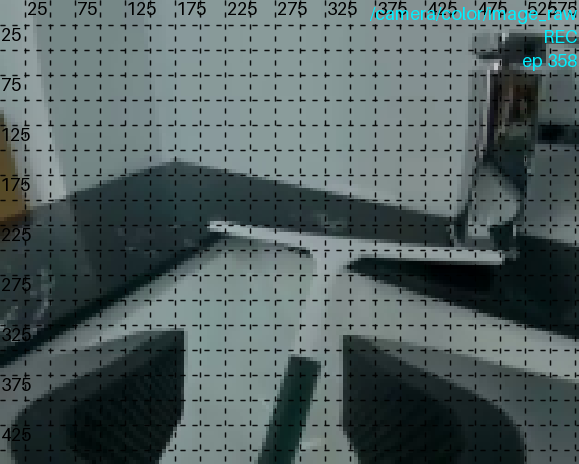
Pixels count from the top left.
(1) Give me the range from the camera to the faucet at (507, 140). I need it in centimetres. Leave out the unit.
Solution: 17.6
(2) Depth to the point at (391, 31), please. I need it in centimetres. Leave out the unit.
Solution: 23.6
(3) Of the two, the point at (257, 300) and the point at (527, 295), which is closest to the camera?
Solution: point at (527, 295)
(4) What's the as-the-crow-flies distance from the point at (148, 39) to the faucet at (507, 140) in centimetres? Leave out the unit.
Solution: 52.8
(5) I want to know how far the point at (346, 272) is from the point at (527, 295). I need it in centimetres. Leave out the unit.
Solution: 12.7
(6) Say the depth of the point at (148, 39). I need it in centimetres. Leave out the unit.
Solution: 42.3
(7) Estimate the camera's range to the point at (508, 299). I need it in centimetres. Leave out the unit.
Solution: 17.8
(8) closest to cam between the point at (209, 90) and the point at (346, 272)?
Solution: point at (346, 272)
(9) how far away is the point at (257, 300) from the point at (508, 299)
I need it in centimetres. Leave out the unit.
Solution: 21.9
